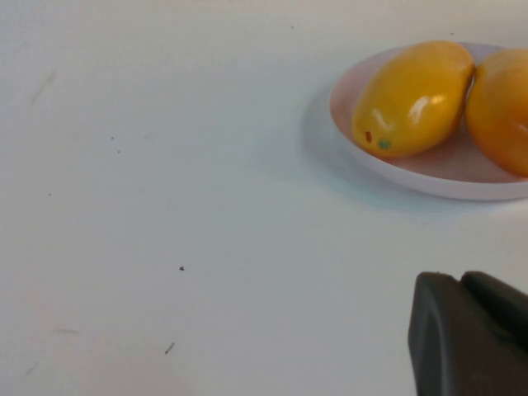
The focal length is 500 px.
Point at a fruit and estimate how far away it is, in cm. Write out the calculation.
Position in the image: (409, 107)
Endpoints: (367, 85), (462, 112)
Apparent size = √((462 - 367)² + (112 - 85)²) = 99 px
Real size ≈ 6.0 cm
Depth = focal length · real size / apparent size = 500 · 6.0 / 99 = 30.3 cm
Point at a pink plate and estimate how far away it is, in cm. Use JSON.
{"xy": [454, 169], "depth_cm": 32.0}
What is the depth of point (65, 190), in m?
0.359
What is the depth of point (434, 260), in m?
0.275
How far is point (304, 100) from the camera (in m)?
0.412
